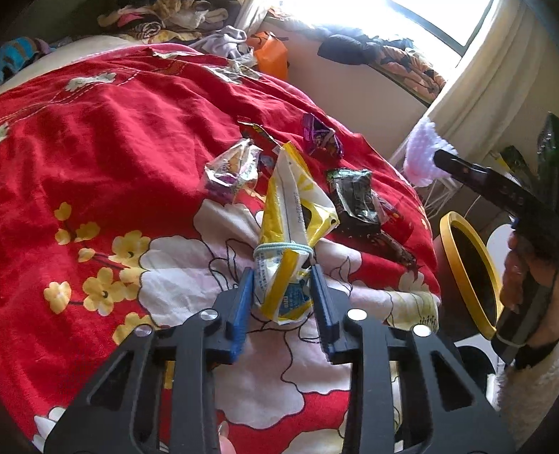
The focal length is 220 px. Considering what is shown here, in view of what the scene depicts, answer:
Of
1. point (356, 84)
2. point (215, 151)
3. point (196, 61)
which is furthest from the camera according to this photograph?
point (356, 84)

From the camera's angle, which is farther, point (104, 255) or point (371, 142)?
point (371, 142)

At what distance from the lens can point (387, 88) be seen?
1109mm

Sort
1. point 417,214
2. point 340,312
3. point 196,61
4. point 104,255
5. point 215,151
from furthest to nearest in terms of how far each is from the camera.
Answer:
point 196,61 → point 417,214 → point 215,151 → point 104,255 → point 340,312

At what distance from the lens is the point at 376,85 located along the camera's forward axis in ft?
3.731

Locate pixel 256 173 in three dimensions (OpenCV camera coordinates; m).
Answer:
(-0.017, -0.038, 0.154)

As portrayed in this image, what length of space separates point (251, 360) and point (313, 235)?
0.082m

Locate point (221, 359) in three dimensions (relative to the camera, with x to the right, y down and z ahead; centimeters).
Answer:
(-2.0, 4.7, 6.5)

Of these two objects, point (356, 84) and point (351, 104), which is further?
point (351, 104)

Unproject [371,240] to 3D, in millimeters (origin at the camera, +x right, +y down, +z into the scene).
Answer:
(89, 13, 201)

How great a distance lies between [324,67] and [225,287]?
1.652 m

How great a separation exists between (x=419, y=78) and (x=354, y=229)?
146.3 centimetres

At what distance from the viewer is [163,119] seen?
0.603 ft

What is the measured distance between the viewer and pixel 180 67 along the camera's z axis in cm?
28.4

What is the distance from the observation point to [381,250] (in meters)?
0.197

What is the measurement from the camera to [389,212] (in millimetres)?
212

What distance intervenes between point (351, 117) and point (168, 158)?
1.557m

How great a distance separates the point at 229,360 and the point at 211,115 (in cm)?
23.9

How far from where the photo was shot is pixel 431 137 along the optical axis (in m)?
0.166

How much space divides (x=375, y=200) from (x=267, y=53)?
1.377 m

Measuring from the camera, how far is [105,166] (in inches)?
4.93

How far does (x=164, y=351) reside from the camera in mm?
62

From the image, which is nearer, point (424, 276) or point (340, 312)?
point (340, 312)
